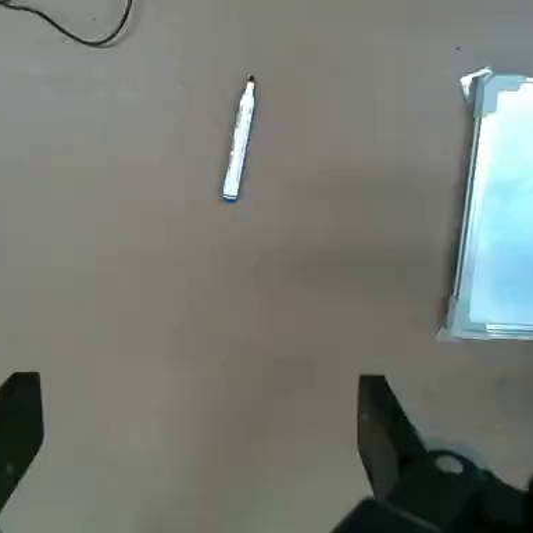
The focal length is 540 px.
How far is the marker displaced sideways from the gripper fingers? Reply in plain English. 0.017 metres right to line up with the marker.
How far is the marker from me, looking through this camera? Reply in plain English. I'd estimate 0.574 metres.
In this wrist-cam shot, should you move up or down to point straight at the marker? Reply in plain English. Up, in the camera frame.
